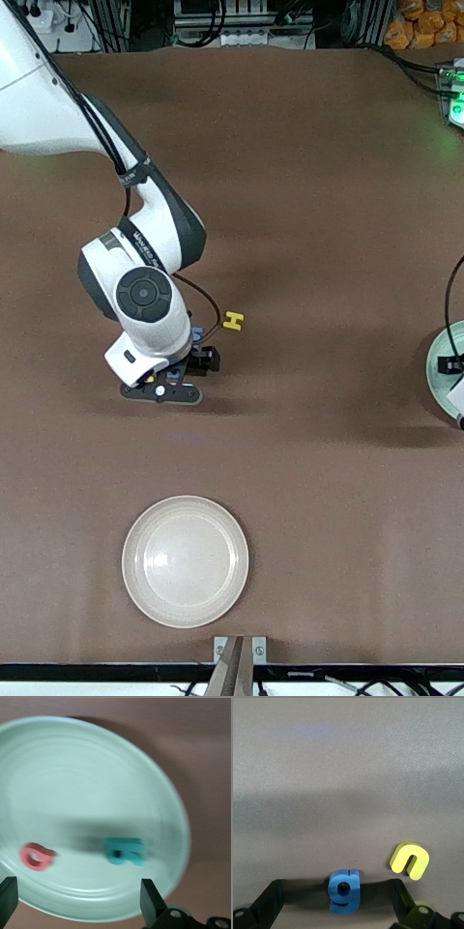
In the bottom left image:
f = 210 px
Say the move that gets the fingers lined up with the teal letter seen at (x=124, y=851). Reply in plain English.
Approximately 3.8 cm to the right and 2.4 cm up.
How far ahead along the tool axis is the pale green plate seen at (x=54, y=775) from the TCP? Reply in plain English.
The pale green plate seen at (x=54, y=775) is 1.7 cm ahead.
How far is the red letter seen at (x=37, y=857) from the fingertips, broken down into sideways, up-down and forward-back? Reply in plain English.
To get to the red letter seen at (x=37, y=857): 4.6 cm to the left, 1.1 cm up and 4.7 cm forward.
What's the gripper-frame vertical offset between the gripper's line and the pale green plate seen at (x=54, y=775)? Reply in plain English.
Jog 9.0 cm up.
Looking down the gripper's axis, how far ahead of the tips is the teal letter seen at (x=124, y=851)? Reply in plain English.
2.1 cm forward.
How much do the fingers need to go left or right to get in line with the pale green plate seen at (x=54, y=775)? Reply in plain English.
About 2.2 cm to the left.
